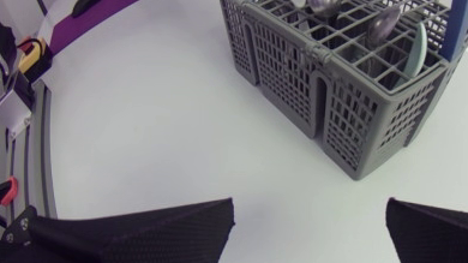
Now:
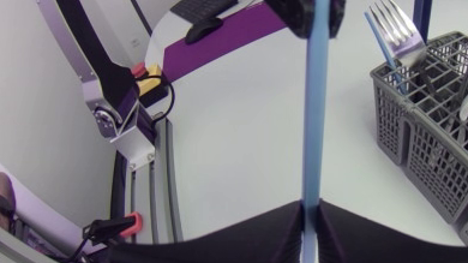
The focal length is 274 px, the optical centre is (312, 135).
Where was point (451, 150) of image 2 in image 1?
[282, 33]
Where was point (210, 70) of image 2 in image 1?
[90, 35]
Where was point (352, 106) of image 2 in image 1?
[212, 42]
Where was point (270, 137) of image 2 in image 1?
[133, 82]
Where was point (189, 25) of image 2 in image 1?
[76, 0]
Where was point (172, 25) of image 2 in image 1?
[64, 4]
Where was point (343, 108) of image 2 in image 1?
[204, 45]
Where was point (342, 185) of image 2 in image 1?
[196, 113]
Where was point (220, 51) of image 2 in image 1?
[100, 17]
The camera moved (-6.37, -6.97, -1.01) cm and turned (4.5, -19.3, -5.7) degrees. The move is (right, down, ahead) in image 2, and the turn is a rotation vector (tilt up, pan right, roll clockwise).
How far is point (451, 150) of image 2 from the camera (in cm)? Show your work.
Match in image 1: (282, 33)
Lens distortion: too large to triangulate
Estimated depth ≈ 19.8 cm
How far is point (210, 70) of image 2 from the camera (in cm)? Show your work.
Match in image 1: (90, 35)
Lens distortion: too large to triangulate
Estimated depth ≈ 57.5 cm
